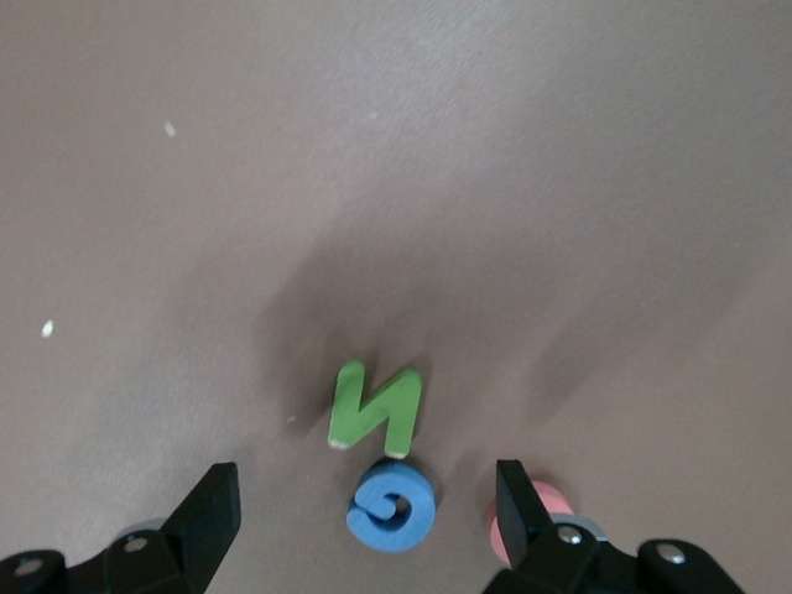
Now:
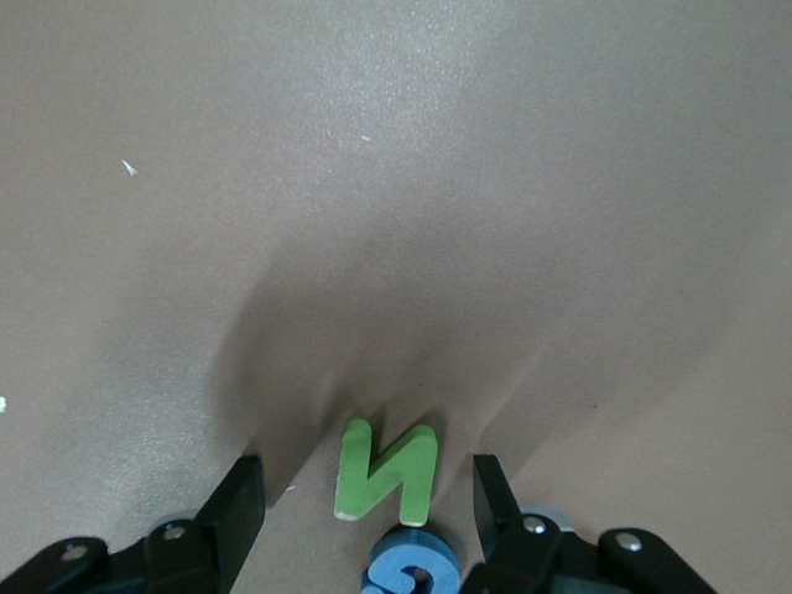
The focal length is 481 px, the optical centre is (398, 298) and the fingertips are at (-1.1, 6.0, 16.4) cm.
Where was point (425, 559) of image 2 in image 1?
[405, 488]
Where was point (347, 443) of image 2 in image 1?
[342, 380]
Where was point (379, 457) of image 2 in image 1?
[370, 394]
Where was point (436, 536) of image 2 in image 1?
[417, 469]
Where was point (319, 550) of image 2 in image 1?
[313, 475]
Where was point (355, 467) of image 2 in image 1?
[348, 400]
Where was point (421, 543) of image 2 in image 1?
[403, 474]
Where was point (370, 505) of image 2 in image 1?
[360, 435]
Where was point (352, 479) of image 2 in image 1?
[345, 412]
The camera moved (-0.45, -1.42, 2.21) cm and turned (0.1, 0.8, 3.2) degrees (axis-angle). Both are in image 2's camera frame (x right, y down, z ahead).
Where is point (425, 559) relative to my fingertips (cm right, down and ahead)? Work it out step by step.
In image 1: (405, 488)
Lens distortion: small
With the camera's turn undone = (405, 488) rotated by (-0.1, -0.8, -3.2) degrees = (409, 488)
Shift in y = 488 - 559 = -71 px
Pixels from centre = 488 - 298 = 190 px
Depth = (focal length * move down - pixels from centre * move ahead) / shift = (481 * (-1.42) - 190 * 2.21) / (-71) = (-683.02 - 419.9) / (-71) = -1102.92 / (-71) = 15.5 cm
Right of the camera = (x - centre x) * depth / focal length = (425 - 398) * 15.5 / 481 = 0.9 cm
Down from the camera = (y - centre y) * depth / focal length = (559 - 298) * 15.5 / 481 = 8.4 cm
From the fingertips = (right, down, depth) - fingertips = (0.9, 8.4, 15.5) - (-1.1, 6.0, 16.4) = (2.0, 2.4, -0.9) cm
Would the fingertips close on that exact spot? no
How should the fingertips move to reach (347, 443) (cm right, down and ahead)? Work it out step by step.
In image 1: (342, 380)
Lens distortion: small
With the camera's turn undone = (342, 380) rotated by (-0.1, -0.8, -3.2) degrees = (340, 384)
Shift in y = 384 - 443 = -59 px
Pixels from centre = 384 - 298 = 86 px
Depth = (focal length * move down - pixels from centre * move ahead) / shift = (481 * (-1.42) - 86 * 2.21) / (-59) = (-683.02 - 190.06) / (-59) = -873.08 / (-59) = 14.8 cm
Right of the camera = (x - centre x) * depth / focal length = (347 - 398) * 14.8 / 481 = -1.6 cm
Down from the camera = (y - centre y) * depth / focal length = (443 - 298) * 14.8 / 481 = 4.5 cm
From the fingertips = (right, down, depth) - fingertips = (-1.6, 4.5, 14.8) - (-1.1, 6.0, 16.4) = (-0.5, -1.5, -1.6) cm
Would the fingertips close on that exact spot? maybe
